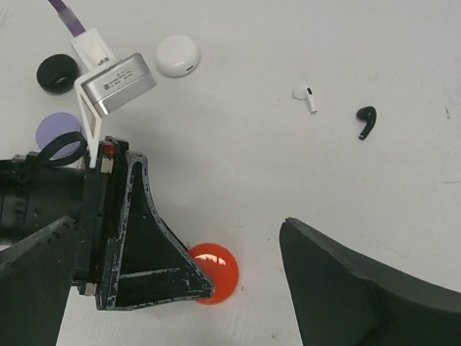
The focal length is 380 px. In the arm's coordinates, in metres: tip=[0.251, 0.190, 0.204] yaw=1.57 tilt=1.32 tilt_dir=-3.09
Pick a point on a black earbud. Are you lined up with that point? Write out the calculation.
Black earbud: at (367, 121)
Going straight down, the gripper lands at: (226, 296)
Offset right in the image ≈ 0.137 m
Offset up in the image ≈ 0.152 m
Image right, in the arm's axes = (cos(yaw), sin(yaw)) = (cos(1.57), sin(1.57)) = (0.001, 1.000)
Image up, in the arm's axes = (-sin(yaw), cos(yaw)) = (-1.000, 0.001)
Move = offset right * image right + offset up * image up = 0.137 * (0.001, 1.000) + 0.152 * (-1.000, 0.001) = (-0.152, 0.137) m
Target = tip + move = (0.251, 0.190) + (-0.152, 0.137) = (0.099, 0.327) m
Distance to move = sqrt((-0.152)^2 + 0.137^2) = 0.205 m
Lined up (within 0.02 m)? 0.205 >= 0.02, so no
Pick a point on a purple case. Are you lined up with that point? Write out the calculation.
Purple case: at (54, 127)
Going straight down, the gripper lands at: (226, 296)
Offset right in the image ≈ -0.169 m
Offset up in the image ≈ 0.172 m
Image right, in the arm's axes = (cos(yaw), sin(yaw)) = (cos(1.57), sin(1.57)) = (0.001, 1.000)
Image up, in the arm's axes = (-sin(yaw), cos(yaw)) = (-1.000, 0.001)
Move = offset right * image right + offset up * image up = -0.169 * (0.001, 1.000) + 0.172 * (-1.000, 0.001) = (-0.172, -0.169) m
Target = tip + move = (0.251, 0.190) + (-0.172, -0.169) = (0.079, 0.021) m
Distance to move = sqrt((-0.172)^2 + (-0.169)^2) = 0.241 m
Lined up (within 0.02 m)? 0.241 >= 0.02, so no
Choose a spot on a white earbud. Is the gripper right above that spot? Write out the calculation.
White earbud: at (305, 96)
Going straight down, the gripper lands at: (226, 296)
Offset right in the image ≈ 0.086 m
Offset up in the image ≈ 0.185 m
Image right, in the arm's axes = (cos(yaw), sin(yaw)) = (cos(1.57), sin(1.57)) = (0.001, 1.000)
Image up, in the arm's axes = (-sin(yaw), cos(yaw)) = (-1.000, 0.001)
Move = offset right * image right + offset up * image up = 0.086 * (0.001, 1.000) + 0.185 * (-1.000, 0.001) = (-0.185, 0.086) m
Target = tip + move = (0.251, 0.190) + (-0.185, 0.086) = (0.066, 0.276) m
Distance to move = sqrt((-0.185)^2 + 0.086^2) = 0.204 m
Lined up (within 0.02 m)? 0.204 >= 0.02, so no
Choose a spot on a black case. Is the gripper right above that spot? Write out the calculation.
Black case: at (57, 73)
Going straight down, the gripper lands at: (226, 296)
Offset right in the image ≈ -0.175 m
Offset up in the image ≈ 0.244 m
Image right, in the arm's axes = (cos(yaw), sin(yaw)) = (cos(1.57), sin(1.57)) = (0.001, 1.000)
Image up, in the arm's axes = (-sin(yaw), cos(yaw)) = (-1.000, 0.001)
Move = offset right * image right + offset up * image up = -0.175 * (0.001, 1.000) + 0.244 * (-1.000, 0.001) = (-0.244, -0.175) m
Target = tip + move = (0.251, 0.190) + (-0.244, -0.175) = (0.007, 0.015) m
Distance to move = sqrt((-0.244)^2 + (-0.175)^2) = 0.300 m
Lined up (within 0.02 m)? 0.300 >= 0.02, so no
